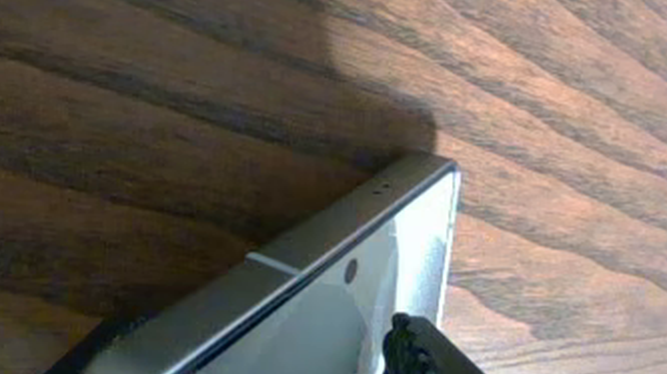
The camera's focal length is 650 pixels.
> Say the depth of the surface at 275,181. In centimeters, please.
10.4 cm
> What's the z-distance of the surface at 289,87 from the camera (centimeters)?
9.9 cm
> Compared with the surface at 153,311, is the surface at 629,45 closer to the camera? Write 1 for yes and 0 for no.
0
> I need the actual distance from the surface at 153,311 to the surface at 289,87, not the on-screen one. In centimeters, please.
4.0 cm
> Report the depth value at the surface at 5,205. In centimeters, please.
7.9 cm
> Estimate, in the real 3D scene, the distance from the surface at 215,199 to the surface at 41,185. In centimeters, please.
2.6 cm
> Estimate depth: the surface at 41,185. In centimeters, please.
8.1 cm
